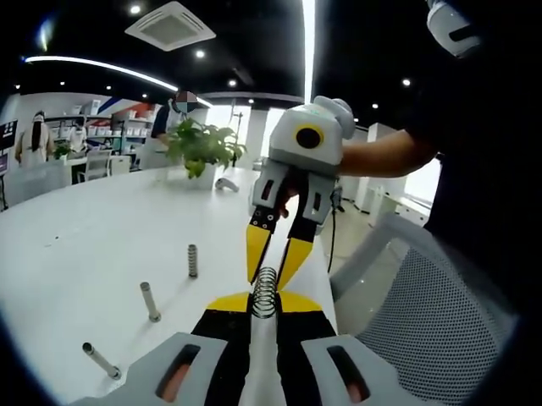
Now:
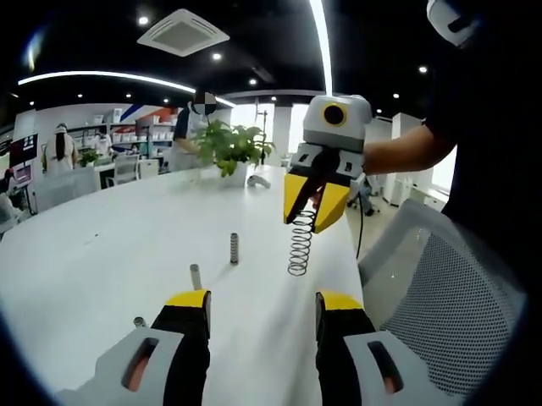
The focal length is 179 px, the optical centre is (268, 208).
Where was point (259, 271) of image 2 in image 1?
[220, 287]
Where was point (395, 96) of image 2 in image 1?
[374, 106]
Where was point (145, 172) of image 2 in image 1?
[116, 169]
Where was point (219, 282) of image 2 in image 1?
[177, 298]
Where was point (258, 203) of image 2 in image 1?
[224, 208]
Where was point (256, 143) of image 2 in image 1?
[227, 144]
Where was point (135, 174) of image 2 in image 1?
[106, 170]
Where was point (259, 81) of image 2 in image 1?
[239, 82]
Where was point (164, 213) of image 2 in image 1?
[126, 215]
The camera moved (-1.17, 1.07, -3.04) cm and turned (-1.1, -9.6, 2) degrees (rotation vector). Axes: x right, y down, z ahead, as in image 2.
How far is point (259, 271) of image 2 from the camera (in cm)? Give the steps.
In image 1: (220, 287)
Lens distortion: too large to triangulate
Estimated depth ≈ 28.5 cm
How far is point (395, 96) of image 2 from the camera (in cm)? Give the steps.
In image 1: (374, 106)
Lens distortion: too large to triangulate
Estimated depth ≈ 285.2 cm
